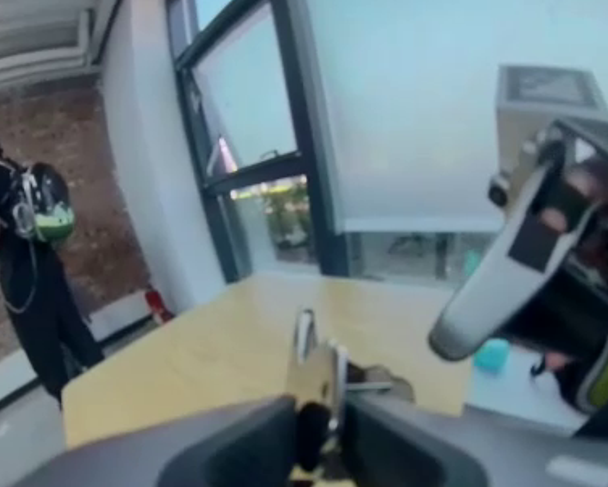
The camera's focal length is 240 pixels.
Estimate the extra distance from the camera to the surface at 279,350 compared with the surface at 478,281. Answer in m. Reply in plain English.
=> From the viewpoint, the surface at 279,350 is farther than the surface at 478,281 by approximately 0.28 meters.
Which of these is closer to the viewer: the surface at 302,223 or the surface at 126,289? Reply in plain English.
=> In the comparison between the surface at 302,223 and the surface at 126,289, the closer to the camera is the surface at 302,223.
How distant is the surface at 442,199 from the surface at 279,350? Answer in m. Reply in plain English.
=> Measured in 3D, the distance from the surface at 279,350 to the surface at 442,199 is 0.74 meters.
